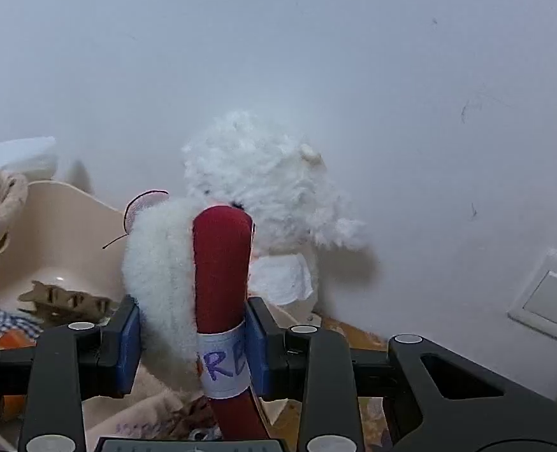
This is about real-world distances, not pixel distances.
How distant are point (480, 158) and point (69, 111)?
44.4 cm

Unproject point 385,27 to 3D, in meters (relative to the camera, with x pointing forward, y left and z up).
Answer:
(0.362, -0.093, 0.160)

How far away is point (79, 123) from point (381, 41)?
34.8cm

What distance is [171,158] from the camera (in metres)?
0.497

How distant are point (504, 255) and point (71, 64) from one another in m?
0.500

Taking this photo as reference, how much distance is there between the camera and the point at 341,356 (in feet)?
0.290

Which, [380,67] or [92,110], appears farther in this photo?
[92,110]

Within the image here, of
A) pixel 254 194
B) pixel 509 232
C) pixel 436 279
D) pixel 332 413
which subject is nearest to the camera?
pixel 332 413

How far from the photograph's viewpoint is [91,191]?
0.558 metres

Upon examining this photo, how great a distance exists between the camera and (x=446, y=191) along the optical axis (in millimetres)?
422

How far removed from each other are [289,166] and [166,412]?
20.6 centimetres

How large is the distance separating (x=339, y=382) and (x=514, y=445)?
32 millimetres

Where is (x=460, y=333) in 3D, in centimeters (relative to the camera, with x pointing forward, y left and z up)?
(49.9, -20.7, -12.1)

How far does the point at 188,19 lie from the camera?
0.406 metres

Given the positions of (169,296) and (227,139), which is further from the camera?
(227,139)

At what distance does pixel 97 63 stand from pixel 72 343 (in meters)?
0.449

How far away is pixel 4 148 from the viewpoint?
44.4 cm

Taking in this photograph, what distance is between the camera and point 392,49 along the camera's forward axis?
0.371 meters

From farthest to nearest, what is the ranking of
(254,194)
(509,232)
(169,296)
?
(509,232) > (254,194) > (169,296)

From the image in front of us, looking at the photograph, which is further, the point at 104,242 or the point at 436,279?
the point at 436,279

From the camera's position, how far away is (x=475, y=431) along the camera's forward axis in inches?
2.45

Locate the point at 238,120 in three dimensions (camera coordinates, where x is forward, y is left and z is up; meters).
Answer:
(0.371, 0.031, 0.084)

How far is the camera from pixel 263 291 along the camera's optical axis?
1.257 feet
